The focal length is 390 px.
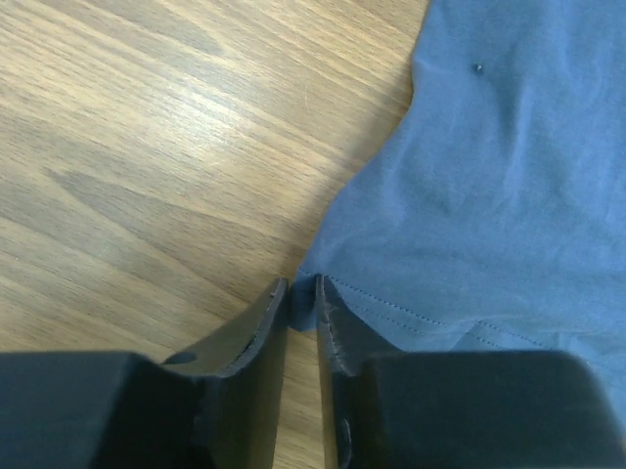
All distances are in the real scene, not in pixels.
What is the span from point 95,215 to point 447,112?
0.147 m

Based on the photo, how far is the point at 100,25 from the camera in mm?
148

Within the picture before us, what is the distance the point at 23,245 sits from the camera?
0.488ft

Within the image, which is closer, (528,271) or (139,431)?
(139,431)

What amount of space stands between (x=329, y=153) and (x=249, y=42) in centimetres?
5.4

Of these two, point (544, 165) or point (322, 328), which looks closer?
point (322, 328)

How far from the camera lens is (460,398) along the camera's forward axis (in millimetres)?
31

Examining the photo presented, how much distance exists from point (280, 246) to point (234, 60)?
7.7cm

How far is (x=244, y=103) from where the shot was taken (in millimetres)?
154

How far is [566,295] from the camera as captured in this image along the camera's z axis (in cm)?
16.4

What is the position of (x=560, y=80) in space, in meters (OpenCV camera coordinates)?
(0.103, -0.066, 0.160)

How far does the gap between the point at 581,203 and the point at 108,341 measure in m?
0.204

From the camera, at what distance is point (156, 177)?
152 mm

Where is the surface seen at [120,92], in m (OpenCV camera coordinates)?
(-0.076, -0.057, 0.149)

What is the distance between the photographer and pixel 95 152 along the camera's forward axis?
0.150 m

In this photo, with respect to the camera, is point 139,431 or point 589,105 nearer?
point 139,431

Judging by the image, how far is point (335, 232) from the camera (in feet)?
0.510
